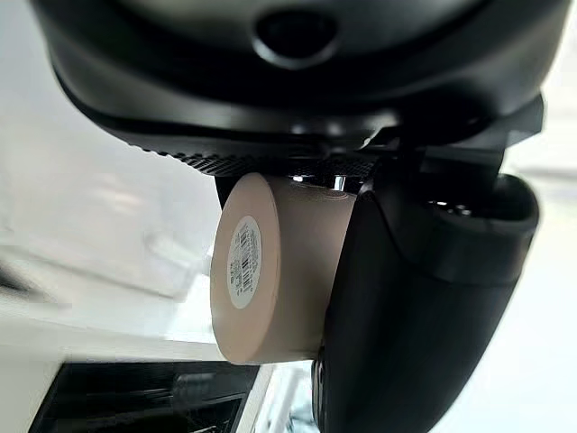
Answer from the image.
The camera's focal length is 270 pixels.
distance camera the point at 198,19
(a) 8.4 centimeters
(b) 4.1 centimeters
b
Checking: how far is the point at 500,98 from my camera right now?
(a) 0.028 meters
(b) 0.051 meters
b
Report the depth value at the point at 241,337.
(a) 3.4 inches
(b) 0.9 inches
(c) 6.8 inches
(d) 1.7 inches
a
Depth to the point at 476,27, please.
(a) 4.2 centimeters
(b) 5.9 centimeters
a
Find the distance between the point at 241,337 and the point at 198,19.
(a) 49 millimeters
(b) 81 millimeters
b
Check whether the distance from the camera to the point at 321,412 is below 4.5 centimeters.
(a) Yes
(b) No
b
